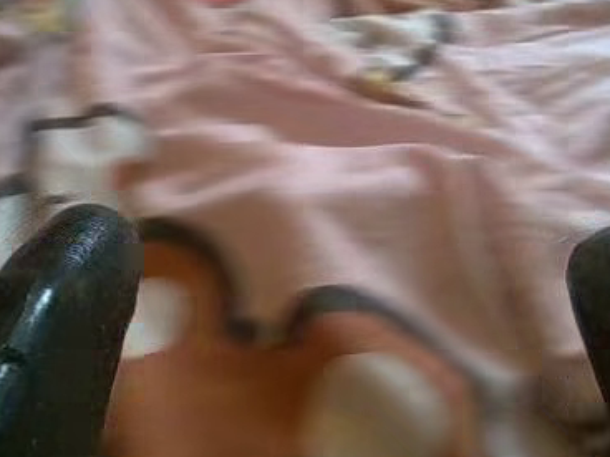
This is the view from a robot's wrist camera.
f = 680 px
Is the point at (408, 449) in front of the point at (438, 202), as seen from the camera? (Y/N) Y
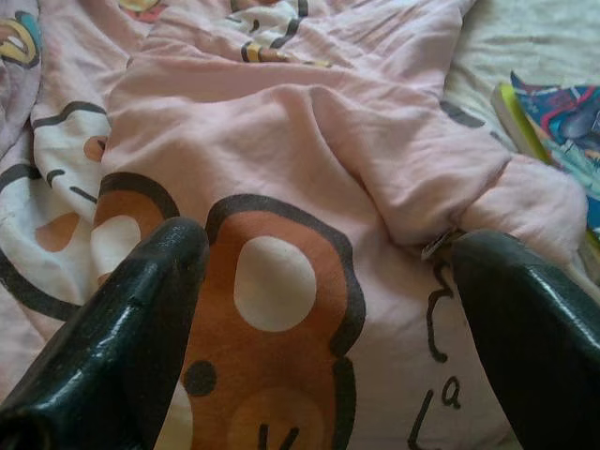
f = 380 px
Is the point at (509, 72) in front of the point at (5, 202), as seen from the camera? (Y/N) N
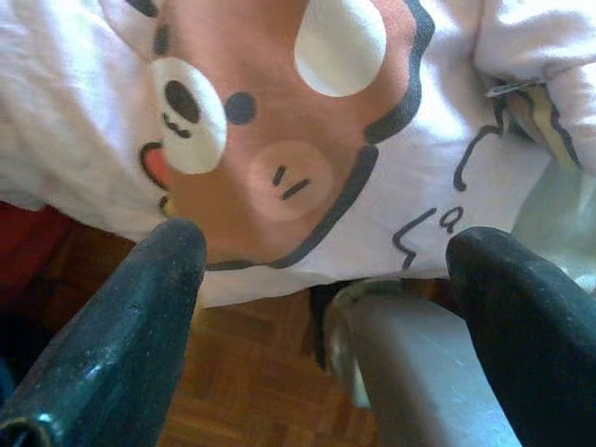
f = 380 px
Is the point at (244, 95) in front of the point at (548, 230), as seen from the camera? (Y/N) Y
